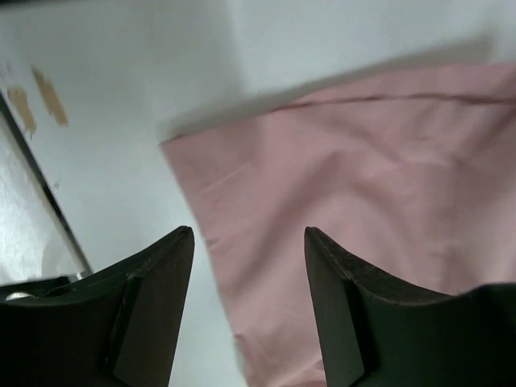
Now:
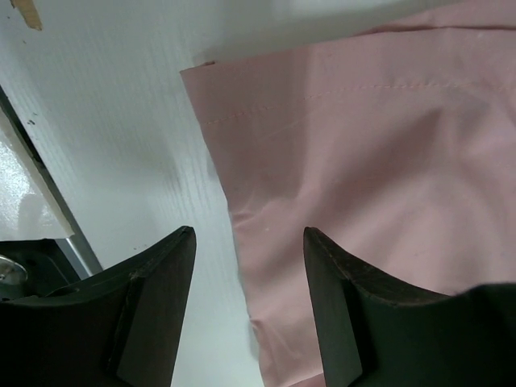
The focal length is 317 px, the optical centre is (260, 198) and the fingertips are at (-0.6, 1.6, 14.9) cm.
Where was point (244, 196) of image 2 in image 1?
[213, 224]
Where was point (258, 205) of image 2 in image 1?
[223, 231]
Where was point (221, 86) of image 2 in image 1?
[188, 150]
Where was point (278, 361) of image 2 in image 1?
[259, 369]
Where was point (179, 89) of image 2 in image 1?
[160, 155]
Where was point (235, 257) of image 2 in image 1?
[212, 276]
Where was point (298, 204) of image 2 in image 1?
[253, 229]
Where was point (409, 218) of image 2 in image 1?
[335, 231]
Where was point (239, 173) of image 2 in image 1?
[207, 208]
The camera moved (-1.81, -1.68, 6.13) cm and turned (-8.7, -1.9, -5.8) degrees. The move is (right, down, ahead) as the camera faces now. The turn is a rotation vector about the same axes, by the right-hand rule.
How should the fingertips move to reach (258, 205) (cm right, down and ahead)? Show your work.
In image 1: (223, 231)
Lens distortion: small
With the camera's turn undone = (223, 231) rotated by (8.7, 1.9, 5.8) degrees = (233, 179)
Disparity in y = 179 - 205 = -26 px
Pixels from centre = 179 - 198 = -19 px
Depth = (focal length × move down - pixels from centre × move ahead) / disparity = (317 × (-1.68) - (-19) × 6.13) / (-26) = (-532.56 - (-116.47)) / (-26) = -416.09 / (-26) = 16.0 cm
Right of the camera = (x - centre x) × depth / focal length = (258 - 260) × 16.0 / 317 = -0.1 cm
Down from the camera = (y - centre y) × depth / focal length = (205 - 198) × 16.0 / 317 = 0.4 cm
From the fingertips = (right, down, depth) - fingertips = (-0.1, 0.4, 16.0) - (-0.6, 1.6, 14.9) = (0.5, -1.2, 1.1) cm
Between the fingers? no
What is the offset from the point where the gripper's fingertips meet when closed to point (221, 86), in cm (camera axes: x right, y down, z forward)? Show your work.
In image 1: (188, 150)
Lens distortion: small
With the camera's turn undone = (188, 150) rotated by (8.7, 1.9, 5.8) degrees = (204, 93)
Disparity in x = 204 - 221 = -17 px
Pixels from centre = 204 - 260 = -56 px
Depth = (focal length × move right - pixels from centre × move ahead) / disparity = (317 × (-1.81) - (-56) × 6.13) / (-17) = (-573.77 - (-343.28)) / (-17) = -230.49 / (-17) = 13.6 cm
Right of the camera = (x - centre x) × depth / focal length = (221 - 260) × 13.6 / 317 = -1.7 cm
Down from the camera = (y - centre y) × depth / focal length = (86 - 198) × 13.6 / 317 = -4.8 cm
From the fingertips = (right, down, depth) - fingertips = (-1.7, -4.8, 13.6) - (-0.6, 1.6, 14.9) = (-1.1, -6.4, -1.3) cm
Between the fingers? no
